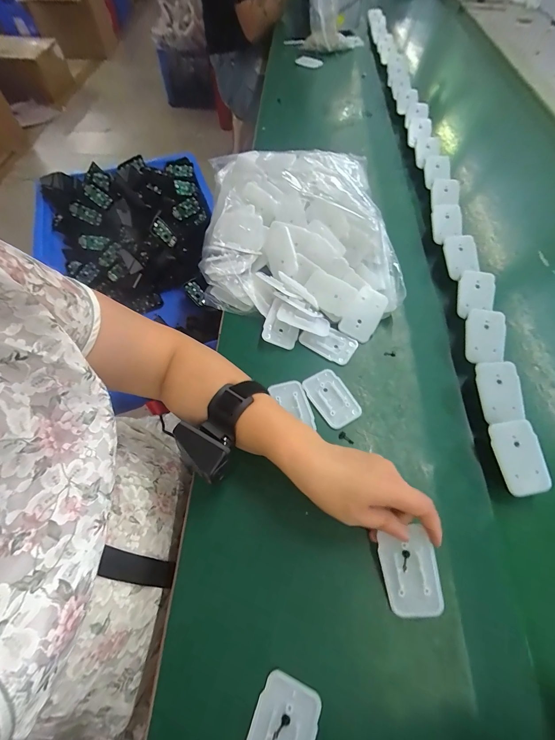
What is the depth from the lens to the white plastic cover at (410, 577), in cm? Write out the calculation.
Edge pixels: (412, 523), (432, 617)
Physical size parallel to the image plane ≈ 8.3 cm
Apparent size = √((432 - 412)² + (617 - 523)²) = 96 px
Focal length ≈ 310 px
Distance from the camera = focal length × physical size / apparent size = 310 × 8.3 / 96 = 26.8 cm
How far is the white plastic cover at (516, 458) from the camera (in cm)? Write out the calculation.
Edge pixels: (507, 421), (532, 495)
Physical size parallel to the image plane ≈ 7.6 cm
Apparent size = √((532 - 507)² + (495 - 421)²) = 78 px
Distance from the camera = focal length × physical size / apparent size = 310 × 7.6 / 78 = 30.2 cm
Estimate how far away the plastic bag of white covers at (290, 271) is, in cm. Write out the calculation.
Edge pixels: (331, 151), (331, 361)
Physical size parallel to the image plane ≈ 30.8 cm
Apparent size = 361 - 151 = 210 px
Distance from the camera = focal length × physical size / apparent size = 310 × 30.8 / 210 = 45.5 cm
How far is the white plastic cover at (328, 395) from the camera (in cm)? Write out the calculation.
Edge pixels: (314, 375), (349, 423)
Physical size parallel to the image plane ≈ 7.0 cm
Apparent size = √((349 - 314)² + (423 - 375)²) = 59 px
Distance from the camera = focal length × physical size / apparent size = 310 × 7.0 / 59 = 36.8 cm
